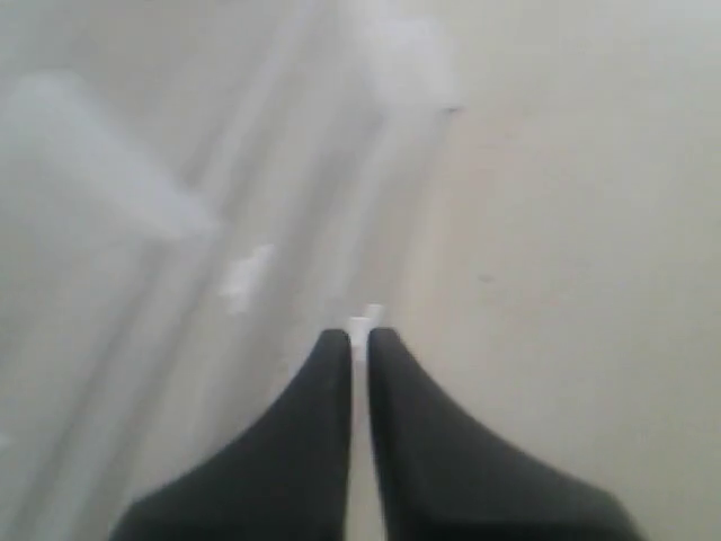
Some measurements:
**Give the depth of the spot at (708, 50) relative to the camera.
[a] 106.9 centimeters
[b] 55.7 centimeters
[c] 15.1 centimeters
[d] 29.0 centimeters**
[d]

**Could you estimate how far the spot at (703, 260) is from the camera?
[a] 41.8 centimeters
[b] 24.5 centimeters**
[b]

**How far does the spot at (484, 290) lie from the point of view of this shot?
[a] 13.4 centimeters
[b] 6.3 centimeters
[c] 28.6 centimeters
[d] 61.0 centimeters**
[c]

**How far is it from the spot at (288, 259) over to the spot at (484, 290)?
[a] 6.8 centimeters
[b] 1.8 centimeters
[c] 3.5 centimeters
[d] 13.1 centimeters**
[d]

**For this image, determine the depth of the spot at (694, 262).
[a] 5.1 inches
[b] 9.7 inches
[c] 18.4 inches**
[b]

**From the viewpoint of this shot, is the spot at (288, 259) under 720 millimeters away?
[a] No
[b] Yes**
[b]

